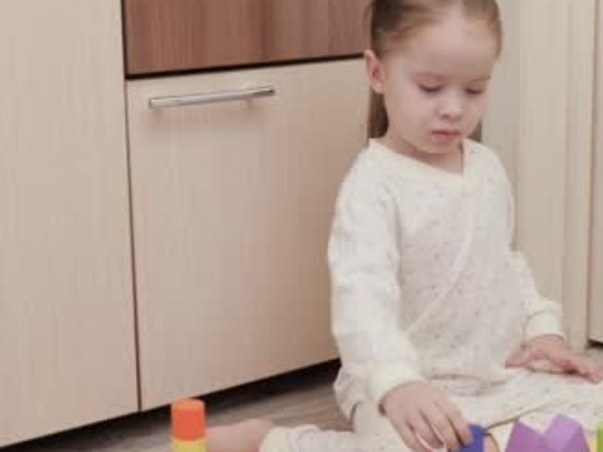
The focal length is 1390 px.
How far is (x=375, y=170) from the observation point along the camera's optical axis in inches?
58.5

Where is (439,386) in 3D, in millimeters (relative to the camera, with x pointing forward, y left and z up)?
(1533, -153, -178)

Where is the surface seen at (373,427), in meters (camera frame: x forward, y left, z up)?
(1.44, -0.07, -0.21)

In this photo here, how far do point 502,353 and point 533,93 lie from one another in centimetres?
42

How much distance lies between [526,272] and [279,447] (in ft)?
1.19

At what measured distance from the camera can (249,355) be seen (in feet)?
5.44

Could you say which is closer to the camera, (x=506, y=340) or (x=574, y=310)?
(x=506, y=340)

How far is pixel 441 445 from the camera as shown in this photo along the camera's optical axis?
4.03 ft

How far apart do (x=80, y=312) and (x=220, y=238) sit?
0.63 feet

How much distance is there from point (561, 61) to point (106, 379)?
0.74m

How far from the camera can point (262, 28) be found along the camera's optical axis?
1582 mm

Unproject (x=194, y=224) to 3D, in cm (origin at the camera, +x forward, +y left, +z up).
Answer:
(158, 12, 0)

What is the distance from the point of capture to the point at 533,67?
182 centimetres

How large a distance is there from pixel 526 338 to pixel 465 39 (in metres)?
0.38

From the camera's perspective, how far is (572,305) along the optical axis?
1.91 m

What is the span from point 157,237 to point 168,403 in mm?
200

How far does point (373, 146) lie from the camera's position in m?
1.51

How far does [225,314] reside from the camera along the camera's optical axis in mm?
1626

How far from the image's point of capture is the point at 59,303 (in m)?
1.48

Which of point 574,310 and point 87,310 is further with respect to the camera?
point 574,310
